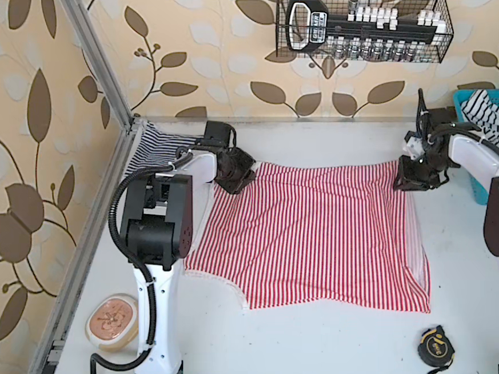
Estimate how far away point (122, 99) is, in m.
1.204
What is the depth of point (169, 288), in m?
0.628
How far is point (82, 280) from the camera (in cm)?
94.7
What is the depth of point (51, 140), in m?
0.911
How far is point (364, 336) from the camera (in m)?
0.847
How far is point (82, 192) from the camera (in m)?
1.016
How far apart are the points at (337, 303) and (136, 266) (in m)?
0.439
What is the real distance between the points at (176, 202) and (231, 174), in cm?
33.9
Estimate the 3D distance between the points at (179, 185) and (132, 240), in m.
0.103
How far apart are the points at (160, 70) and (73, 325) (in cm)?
65.0
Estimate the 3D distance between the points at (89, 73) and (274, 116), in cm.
50.5
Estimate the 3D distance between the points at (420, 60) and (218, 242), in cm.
61.4
